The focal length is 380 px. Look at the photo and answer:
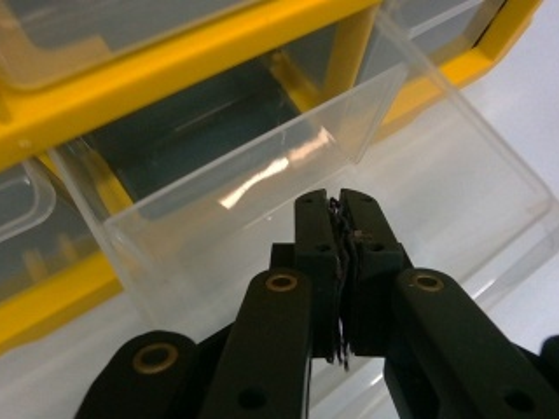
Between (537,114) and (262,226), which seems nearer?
(262,226)

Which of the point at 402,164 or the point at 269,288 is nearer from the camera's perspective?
the point at 269,288

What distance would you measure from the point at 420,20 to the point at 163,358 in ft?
0.496

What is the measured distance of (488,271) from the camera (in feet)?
0.336

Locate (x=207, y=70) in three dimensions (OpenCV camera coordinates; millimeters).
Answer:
(-21, -41, 112)

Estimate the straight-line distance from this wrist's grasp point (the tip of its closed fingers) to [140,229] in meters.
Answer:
0.057

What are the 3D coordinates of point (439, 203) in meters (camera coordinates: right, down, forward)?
(0.096, -0.004, 0.224)

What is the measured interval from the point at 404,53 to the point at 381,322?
9.8 centimetres

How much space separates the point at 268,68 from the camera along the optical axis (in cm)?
22.1

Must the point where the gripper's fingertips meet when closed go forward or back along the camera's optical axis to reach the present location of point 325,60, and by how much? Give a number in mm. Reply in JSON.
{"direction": "forward", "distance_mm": 66}

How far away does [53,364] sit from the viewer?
181 mm

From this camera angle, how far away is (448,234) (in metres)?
0.216

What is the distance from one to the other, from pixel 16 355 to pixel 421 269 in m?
0.193

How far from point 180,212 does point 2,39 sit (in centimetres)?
6.4

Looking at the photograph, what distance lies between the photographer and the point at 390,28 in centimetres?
13.4

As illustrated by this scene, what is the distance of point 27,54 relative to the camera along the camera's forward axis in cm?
8.7

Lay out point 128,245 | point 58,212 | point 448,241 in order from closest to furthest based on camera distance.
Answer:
point 128,245, point 58,212, point 448,241

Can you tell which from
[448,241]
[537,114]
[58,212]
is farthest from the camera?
[537,114]

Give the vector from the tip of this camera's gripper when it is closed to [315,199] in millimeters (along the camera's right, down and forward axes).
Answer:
(-5, -10, -6)

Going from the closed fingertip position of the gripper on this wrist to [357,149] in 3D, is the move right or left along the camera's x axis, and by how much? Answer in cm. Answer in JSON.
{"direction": "right", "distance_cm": 2.5}

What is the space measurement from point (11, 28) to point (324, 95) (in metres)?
0.142

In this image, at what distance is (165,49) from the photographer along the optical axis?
104mm

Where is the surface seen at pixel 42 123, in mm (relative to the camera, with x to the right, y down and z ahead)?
(-58, -21, 96)

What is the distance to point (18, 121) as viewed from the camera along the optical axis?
0.093 meters

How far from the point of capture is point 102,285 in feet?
0.572

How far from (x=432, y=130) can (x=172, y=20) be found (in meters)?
0.190

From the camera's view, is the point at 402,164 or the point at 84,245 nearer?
the point at 84,245
